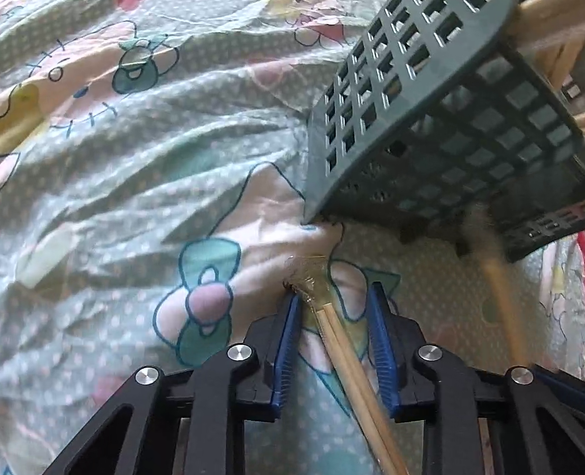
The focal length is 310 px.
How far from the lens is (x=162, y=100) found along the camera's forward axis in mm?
121

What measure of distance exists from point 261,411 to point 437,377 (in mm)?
46

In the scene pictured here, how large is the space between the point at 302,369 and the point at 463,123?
0.332ft

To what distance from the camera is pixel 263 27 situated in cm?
16.2

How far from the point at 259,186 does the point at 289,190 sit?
0.014m

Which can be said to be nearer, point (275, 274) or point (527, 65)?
point (527, 65)

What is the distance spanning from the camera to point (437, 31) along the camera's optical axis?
6.4 cm

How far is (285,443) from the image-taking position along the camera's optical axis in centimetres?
9.5

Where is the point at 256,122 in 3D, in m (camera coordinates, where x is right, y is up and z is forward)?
(-0.018, 0.054, 0.139)

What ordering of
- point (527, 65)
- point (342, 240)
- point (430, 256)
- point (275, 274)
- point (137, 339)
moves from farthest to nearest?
point (430, 256) → point (342, 240) → point (275, 274) → point (137, 339) → point (527, 65)

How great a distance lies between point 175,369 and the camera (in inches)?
3.48

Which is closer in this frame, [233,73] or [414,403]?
[414,403]

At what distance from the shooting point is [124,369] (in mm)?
81

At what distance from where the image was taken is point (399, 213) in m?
0.135

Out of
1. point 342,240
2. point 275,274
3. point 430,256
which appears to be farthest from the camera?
point 430,256

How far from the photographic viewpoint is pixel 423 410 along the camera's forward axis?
0.064 meters

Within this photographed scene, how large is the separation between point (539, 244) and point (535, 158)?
0.395ft

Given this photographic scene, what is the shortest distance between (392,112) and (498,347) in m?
0.167

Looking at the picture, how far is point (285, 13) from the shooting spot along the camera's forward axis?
181 mm

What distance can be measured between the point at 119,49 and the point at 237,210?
0.359 ft

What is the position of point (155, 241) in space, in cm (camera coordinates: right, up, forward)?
(-5.0, -0.2, 10.3)

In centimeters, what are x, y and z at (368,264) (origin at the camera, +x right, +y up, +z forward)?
(3.4, -1.2, 13.8)

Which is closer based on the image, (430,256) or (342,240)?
(342,240)
